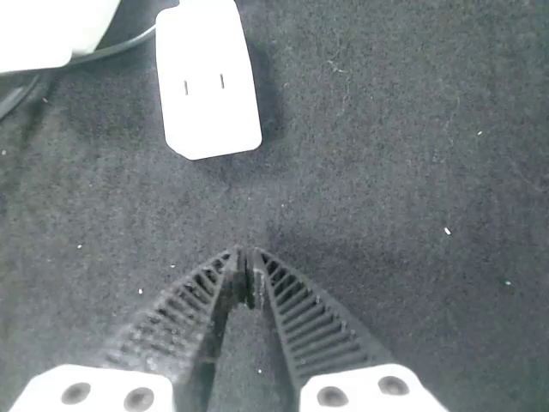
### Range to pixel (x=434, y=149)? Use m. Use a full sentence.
The camera sees pixel (x=434, y=149) at a depth of 0.145 m.

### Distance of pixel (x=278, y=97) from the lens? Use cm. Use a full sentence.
Pixel (x=278, y=97) sits 15.2 cm from the camera.

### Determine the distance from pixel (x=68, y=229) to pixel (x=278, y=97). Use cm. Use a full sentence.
Measured in 3D, the distance from pixel (x=68, y=229) to pixel (x=278, y=97) is 9.7 cm.

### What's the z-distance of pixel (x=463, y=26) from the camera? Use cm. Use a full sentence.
Along the camera's viewing axis, pixel (x=463, y=26) is 14.8 cm out.

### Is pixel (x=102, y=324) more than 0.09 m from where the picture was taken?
Yes

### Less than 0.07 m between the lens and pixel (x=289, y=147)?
No

